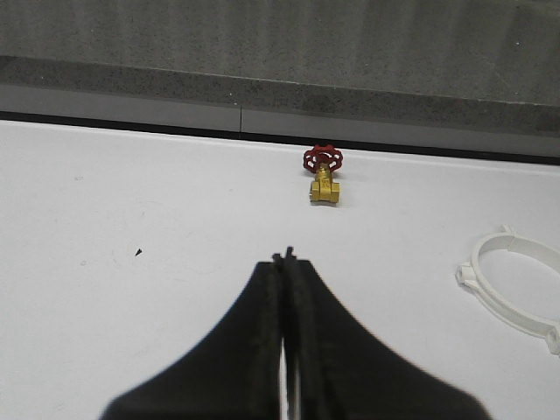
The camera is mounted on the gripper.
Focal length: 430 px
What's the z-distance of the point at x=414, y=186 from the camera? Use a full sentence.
Looking through the camera, the point at x=414, y=186 is about 567 mm away.

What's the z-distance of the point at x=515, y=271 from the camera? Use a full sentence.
Looking through the camera, the point at x=515, y=271 is about 461 mm away.

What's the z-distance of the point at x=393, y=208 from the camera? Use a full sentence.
Looking through the camera, the point at x=393, y=208 is about 529 mm away.

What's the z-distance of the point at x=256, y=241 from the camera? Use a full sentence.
Looking through the camera, the point at x=256, y=241 is about 466 mm away.

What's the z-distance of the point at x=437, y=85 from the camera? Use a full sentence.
Looking through the camera, the point at x=437, y=85 is about 593 mm away.

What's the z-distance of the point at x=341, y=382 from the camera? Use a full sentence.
Looking through the camera, the point at x=341, y=382 is about 64 mm away.

